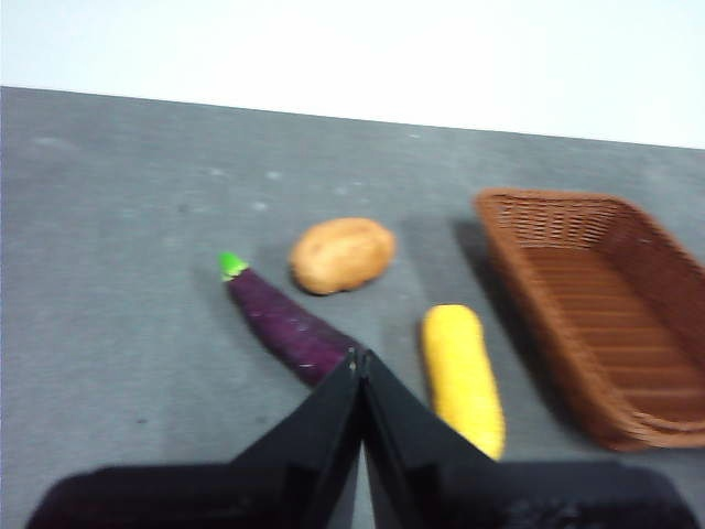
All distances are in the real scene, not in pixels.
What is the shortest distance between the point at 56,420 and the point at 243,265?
162 mm

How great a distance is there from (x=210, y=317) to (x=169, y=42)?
1.446 ft

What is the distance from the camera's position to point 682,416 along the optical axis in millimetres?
379

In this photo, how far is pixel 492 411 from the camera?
0.324m

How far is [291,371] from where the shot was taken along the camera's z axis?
0.361 meters

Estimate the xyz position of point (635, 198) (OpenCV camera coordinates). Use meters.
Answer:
(0.384, -0.093, 0.704)

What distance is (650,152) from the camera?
33.94 inches

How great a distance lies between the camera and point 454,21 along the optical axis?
0.697 m

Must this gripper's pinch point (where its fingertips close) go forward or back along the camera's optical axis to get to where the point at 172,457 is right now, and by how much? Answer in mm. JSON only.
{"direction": "forward", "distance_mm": 164}

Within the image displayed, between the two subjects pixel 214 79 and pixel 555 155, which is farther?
pixel 555 155

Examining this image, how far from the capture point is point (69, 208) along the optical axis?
1.536 feet

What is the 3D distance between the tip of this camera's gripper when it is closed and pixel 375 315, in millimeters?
293

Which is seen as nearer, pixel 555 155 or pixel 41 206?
pixel 41 206

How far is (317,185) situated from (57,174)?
10.55 inches

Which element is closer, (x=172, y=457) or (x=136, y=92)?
(x=172, y=457)

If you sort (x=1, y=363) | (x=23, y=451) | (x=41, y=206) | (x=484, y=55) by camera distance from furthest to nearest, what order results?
(x=484, y=55) → (x=41, y=206) → (x=1, y=363) → (x=23, y=451)

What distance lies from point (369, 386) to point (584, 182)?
70.6cm

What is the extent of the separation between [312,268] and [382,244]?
6.6 cm

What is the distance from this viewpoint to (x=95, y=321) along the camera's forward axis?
368 millimetres

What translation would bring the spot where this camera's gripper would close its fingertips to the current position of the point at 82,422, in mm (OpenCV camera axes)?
(-168, 68, 171)

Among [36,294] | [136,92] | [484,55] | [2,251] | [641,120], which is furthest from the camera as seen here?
[641,120]

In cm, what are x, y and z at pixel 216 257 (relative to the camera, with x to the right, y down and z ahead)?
(-13.0, -0.7, 45.0)

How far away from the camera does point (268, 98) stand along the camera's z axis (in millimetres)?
722

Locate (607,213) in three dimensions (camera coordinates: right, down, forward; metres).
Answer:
(0.266, -0.056, 0.543)

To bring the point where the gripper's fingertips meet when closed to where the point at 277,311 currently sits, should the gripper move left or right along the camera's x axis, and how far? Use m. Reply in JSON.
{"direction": "left", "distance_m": 0.060}

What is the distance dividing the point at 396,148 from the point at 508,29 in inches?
9.23

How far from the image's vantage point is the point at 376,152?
68.7cm
